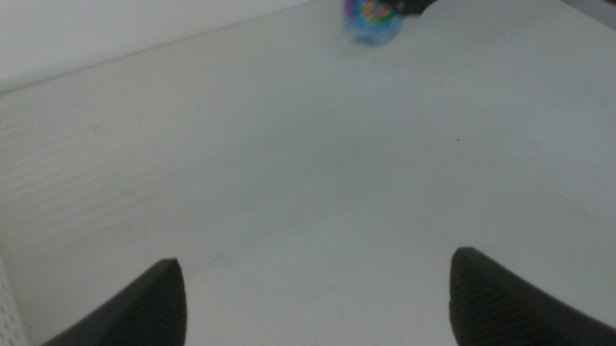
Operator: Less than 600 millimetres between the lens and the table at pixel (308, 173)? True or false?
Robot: true
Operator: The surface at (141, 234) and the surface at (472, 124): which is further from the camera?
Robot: surface at (472, 124)
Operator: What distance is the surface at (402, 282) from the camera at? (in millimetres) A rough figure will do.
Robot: 385
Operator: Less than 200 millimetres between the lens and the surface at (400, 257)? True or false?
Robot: false
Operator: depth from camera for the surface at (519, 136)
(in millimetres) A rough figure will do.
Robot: 497
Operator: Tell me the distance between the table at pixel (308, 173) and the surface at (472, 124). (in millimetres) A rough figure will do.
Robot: 205
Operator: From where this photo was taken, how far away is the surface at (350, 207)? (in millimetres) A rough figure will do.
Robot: 439
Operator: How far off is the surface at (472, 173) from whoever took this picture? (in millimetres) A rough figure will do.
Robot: 465
